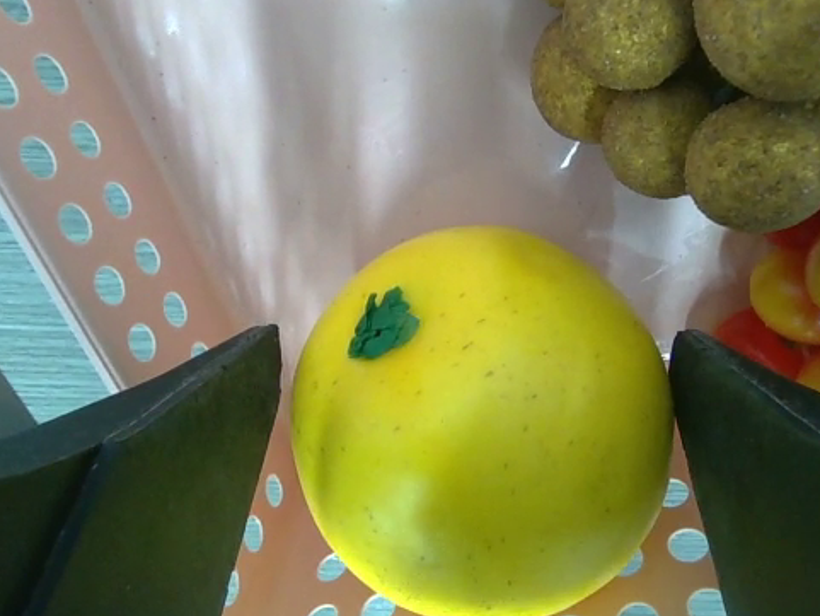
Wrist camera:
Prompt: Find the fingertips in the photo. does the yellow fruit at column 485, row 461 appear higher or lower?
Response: lower

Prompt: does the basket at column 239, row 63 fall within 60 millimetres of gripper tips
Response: no

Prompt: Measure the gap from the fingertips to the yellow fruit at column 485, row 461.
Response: approximately 4.2 centimetres

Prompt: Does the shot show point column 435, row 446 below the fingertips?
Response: yes

